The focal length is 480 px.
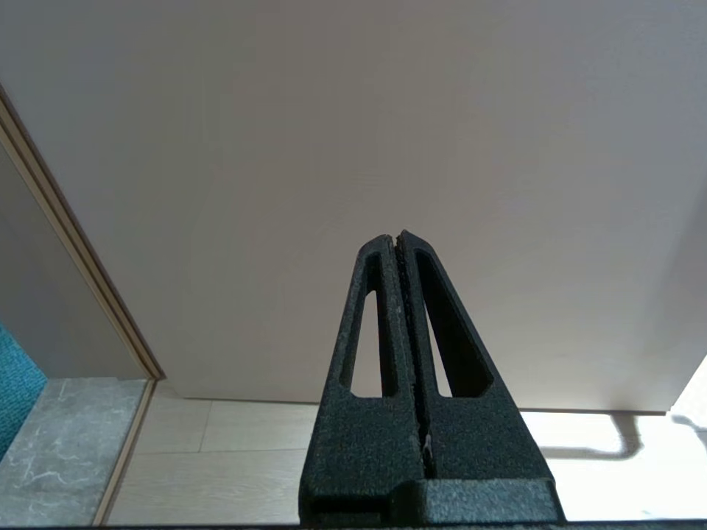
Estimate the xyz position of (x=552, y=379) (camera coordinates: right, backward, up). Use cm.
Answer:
(34.7, -82.7, -20.0)

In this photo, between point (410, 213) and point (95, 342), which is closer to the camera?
point (410, 213)

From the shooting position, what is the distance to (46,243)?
75.5 centimetres

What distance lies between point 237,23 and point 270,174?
178 mm

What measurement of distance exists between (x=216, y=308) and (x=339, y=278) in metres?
0.23

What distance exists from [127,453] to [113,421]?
82mm

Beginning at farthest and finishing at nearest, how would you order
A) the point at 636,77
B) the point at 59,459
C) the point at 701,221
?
the point at 59,459, the point at 701,221, the point at 636,77

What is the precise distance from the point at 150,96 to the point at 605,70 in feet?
1.65

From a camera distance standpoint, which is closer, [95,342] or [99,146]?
[99,146]

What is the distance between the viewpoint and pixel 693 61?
486 mm

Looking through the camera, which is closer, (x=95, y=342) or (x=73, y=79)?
(x=73, y=79)

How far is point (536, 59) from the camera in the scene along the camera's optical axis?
1.634 ft

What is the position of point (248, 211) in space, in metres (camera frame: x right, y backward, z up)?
(-0.142, -0.658, 0.072)

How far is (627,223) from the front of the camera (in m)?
0.61

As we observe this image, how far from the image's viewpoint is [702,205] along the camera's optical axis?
589mm

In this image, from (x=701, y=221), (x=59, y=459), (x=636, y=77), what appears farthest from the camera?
(x=59, y=459)

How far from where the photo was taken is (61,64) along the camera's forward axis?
55.0cm

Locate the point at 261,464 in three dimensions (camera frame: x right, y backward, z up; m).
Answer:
(-0.165, -0.863, -0.364)

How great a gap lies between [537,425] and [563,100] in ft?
1.99

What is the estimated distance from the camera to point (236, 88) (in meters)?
0.55

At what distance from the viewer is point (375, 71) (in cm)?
52.1

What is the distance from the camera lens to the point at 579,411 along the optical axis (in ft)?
2.91

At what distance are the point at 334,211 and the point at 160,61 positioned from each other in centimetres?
26.9
